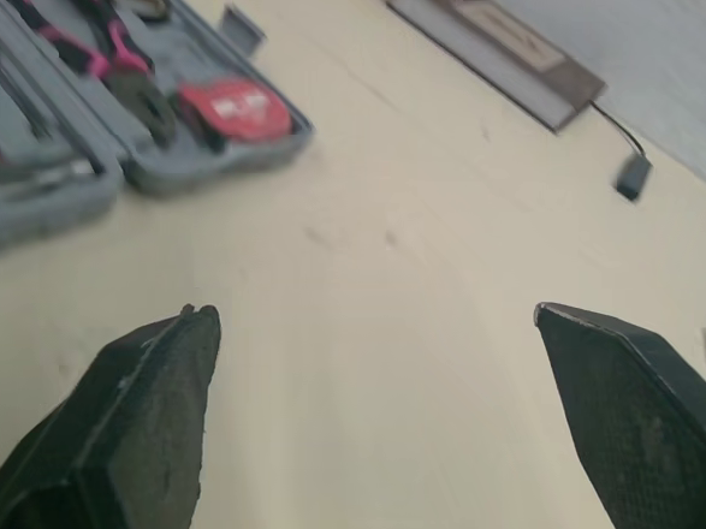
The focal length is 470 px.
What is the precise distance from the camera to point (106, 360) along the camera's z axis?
0.07 m

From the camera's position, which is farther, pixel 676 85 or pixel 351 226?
pixel 676 85

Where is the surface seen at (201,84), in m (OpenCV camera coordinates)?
(-0.088, -0.105, 0.276)

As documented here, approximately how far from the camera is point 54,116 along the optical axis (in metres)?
0.22

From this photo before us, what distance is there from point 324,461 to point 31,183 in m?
0.17

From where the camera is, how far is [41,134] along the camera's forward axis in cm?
21.9

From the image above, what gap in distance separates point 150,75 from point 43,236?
12.7 centimetres

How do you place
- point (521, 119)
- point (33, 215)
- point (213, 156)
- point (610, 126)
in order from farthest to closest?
1. point (610, 126)
2. point (521, 119)
3. point (213, 156)
4. point (33, 215)

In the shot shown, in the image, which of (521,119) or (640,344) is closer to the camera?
(640,344)

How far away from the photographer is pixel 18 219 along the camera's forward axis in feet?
0.59

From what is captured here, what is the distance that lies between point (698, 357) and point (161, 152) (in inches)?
15.84

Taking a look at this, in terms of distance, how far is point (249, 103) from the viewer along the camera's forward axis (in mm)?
278

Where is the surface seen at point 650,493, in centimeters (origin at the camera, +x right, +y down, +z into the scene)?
(4.1, 3.1, 6.5)

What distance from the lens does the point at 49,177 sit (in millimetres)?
205

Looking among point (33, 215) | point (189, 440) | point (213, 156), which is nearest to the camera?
point (189, 440)

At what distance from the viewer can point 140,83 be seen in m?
0.26

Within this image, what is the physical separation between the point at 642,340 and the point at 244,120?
24.2 cm

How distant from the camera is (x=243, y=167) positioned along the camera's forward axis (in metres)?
0.27

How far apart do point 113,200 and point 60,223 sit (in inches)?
0.92

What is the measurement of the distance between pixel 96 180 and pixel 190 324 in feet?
0.51

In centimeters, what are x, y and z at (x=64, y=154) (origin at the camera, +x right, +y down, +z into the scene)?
(-13.3, -5.1, 21.6)

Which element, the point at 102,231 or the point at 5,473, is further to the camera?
the point at 102,231

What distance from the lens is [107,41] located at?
28.0 centimetres
